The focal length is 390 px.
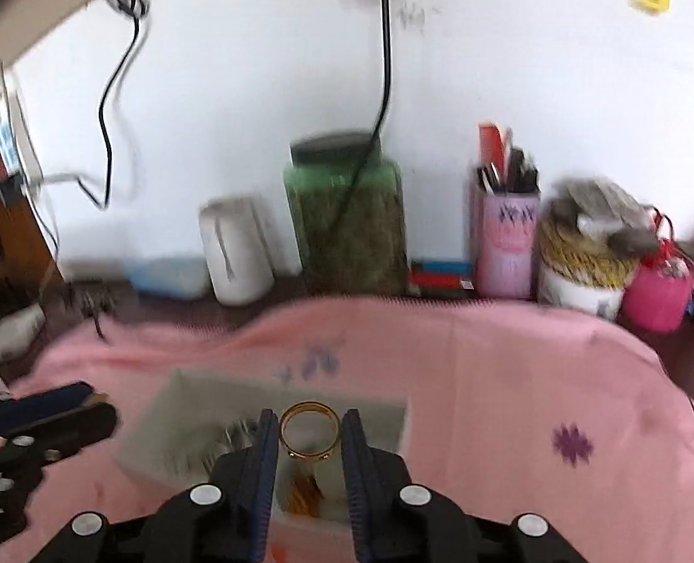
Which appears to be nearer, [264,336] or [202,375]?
[202,375]

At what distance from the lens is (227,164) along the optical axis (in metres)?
0.432

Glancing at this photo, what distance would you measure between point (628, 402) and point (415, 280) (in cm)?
25.8

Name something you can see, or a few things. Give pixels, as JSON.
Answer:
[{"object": "thin gold ring", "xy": [308, 454]}]

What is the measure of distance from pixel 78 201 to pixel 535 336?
65.8 centimetres

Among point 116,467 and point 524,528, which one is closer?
point 524,528

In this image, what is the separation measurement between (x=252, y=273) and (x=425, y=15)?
1.111ft

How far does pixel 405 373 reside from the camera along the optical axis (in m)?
0.310

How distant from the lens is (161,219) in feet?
1.624

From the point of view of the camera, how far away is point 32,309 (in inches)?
19.32

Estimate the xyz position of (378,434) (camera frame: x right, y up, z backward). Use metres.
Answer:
(0.023, -0.103, -0.247)

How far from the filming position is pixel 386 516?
0.072 meters

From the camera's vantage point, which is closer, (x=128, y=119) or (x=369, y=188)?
(x=369, y=188)

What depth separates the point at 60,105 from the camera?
416mm

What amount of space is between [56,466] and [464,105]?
1.686 feet

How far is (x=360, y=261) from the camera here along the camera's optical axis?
363mm

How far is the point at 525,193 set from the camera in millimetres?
323

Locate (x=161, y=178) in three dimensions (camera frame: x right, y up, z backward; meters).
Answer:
(-0.240, 0.143, -0.459)
